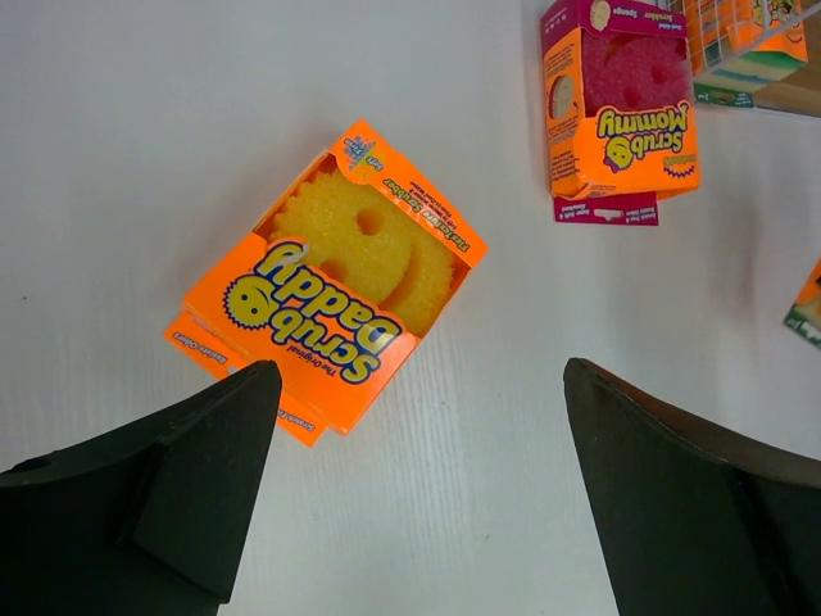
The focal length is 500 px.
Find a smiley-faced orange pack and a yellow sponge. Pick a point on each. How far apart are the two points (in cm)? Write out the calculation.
Smiley-faced orange pack: at (347, 272), depth ≈ 26.1 cm
Yellow sponge: at (366, 243), depth ≈ 26.6 cm
Offset in the image plane ≈ 1.9 cm
Depth offset = 26.6 - 26.1 = 0.5 cm
Distance = √(offset in the image plane² + depth offset²) = √(1.9² + 0.5²) = 2.0 cm
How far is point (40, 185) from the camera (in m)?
0.245
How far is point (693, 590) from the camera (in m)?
0.080
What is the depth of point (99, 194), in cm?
25.4
